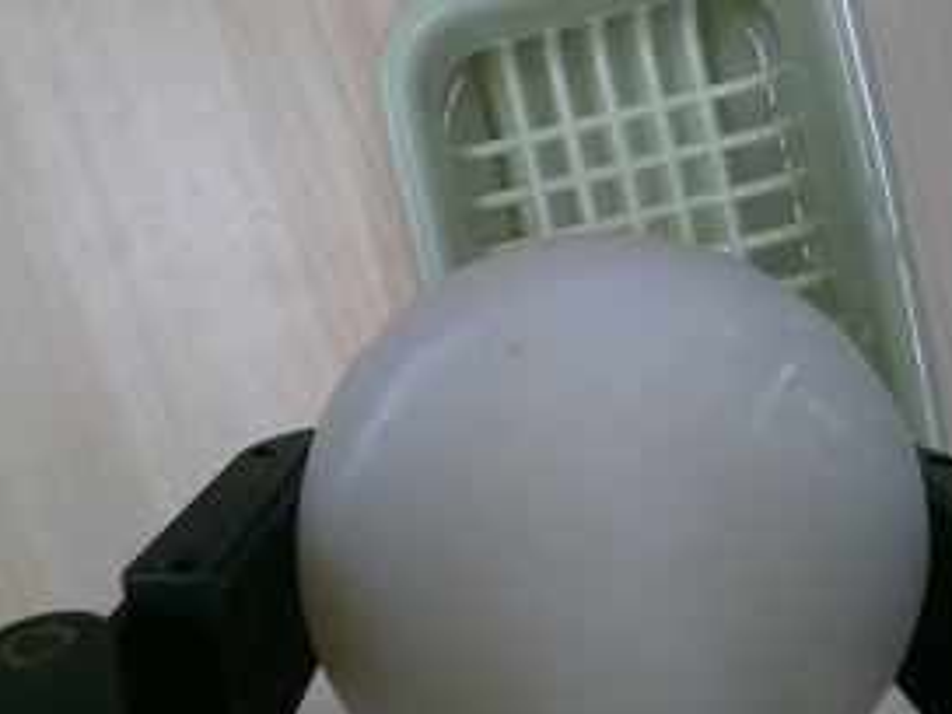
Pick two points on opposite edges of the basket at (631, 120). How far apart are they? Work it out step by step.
Real span ~ 8.3 cm
Edges: (407, 224), (901, 224)
Span in pixels = 901 - 407 = 494 px
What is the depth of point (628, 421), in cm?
6.9
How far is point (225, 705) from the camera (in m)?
0.068
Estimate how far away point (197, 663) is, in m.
0.067
